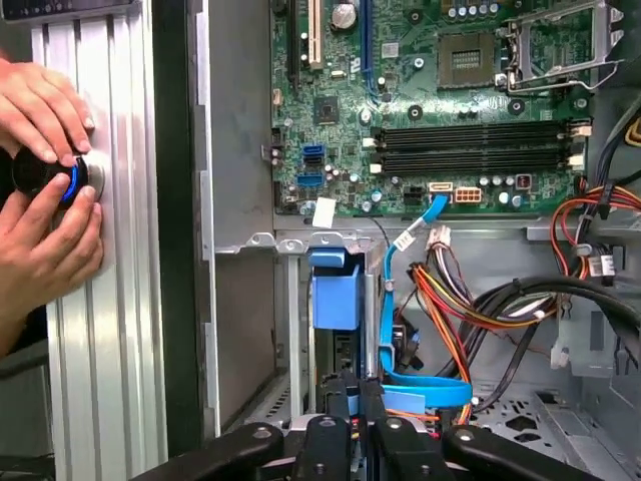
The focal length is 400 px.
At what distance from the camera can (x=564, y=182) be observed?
11.57 inches

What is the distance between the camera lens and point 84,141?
1.265ft

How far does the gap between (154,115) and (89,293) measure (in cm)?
30.8

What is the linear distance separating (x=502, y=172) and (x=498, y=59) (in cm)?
8.6

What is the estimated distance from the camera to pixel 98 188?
40.1 centimetres

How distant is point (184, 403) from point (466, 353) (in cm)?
18.4

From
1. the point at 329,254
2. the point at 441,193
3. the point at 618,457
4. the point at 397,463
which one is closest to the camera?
the point at 397,463

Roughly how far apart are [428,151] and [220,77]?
163 mm

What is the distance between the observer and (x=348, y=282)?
0.193 meters

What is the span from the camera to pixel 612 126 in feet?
0.952

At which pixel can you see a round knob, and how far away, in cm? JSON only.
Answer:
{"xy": [34, 172], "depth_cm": 37.4}

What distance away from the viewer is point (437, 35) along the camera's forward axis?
12.13 inches

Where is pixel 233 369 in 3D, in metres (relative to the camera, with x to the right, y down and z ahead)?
(-0.059, 0.084, 0.268)

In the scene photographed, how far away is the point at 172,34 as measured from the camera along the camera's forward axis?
18.8cm

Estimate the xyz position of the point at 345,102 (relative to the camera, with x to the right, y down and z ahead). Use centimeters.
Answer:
(2.1, -11.8, 32.7)

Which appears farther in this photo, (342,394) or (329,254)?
(329,254)

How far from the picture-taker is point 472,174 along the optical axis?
307mm

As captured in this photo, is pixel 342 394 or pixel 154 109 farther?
pixel 154 109
